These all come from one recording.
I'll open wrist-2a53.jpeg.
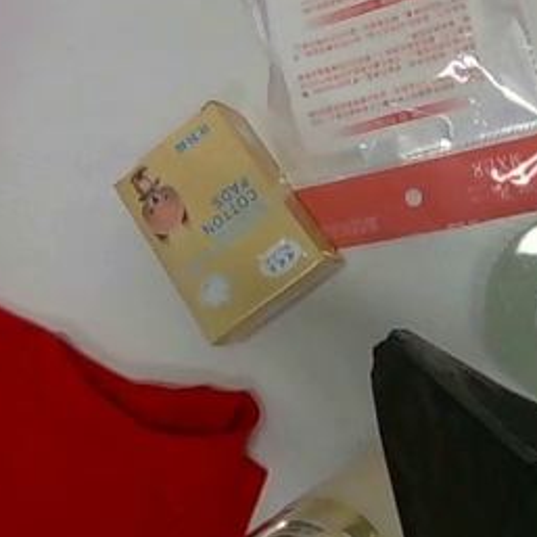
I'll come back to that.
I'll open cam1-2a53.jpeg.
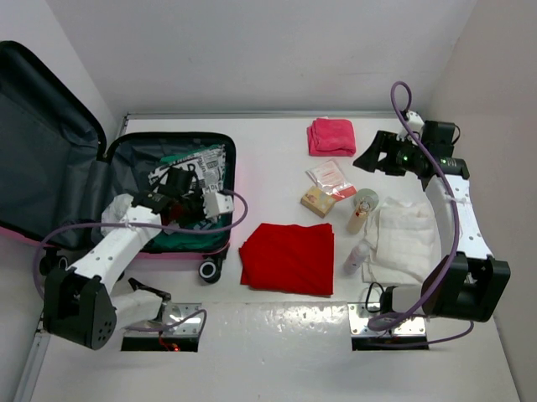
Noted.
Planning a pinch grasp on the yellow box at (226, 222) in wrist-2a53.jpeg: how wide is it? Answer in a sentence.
The yellow box at (226, 222) in wrist-2a53.jpeg has a width of 6.6 cm.

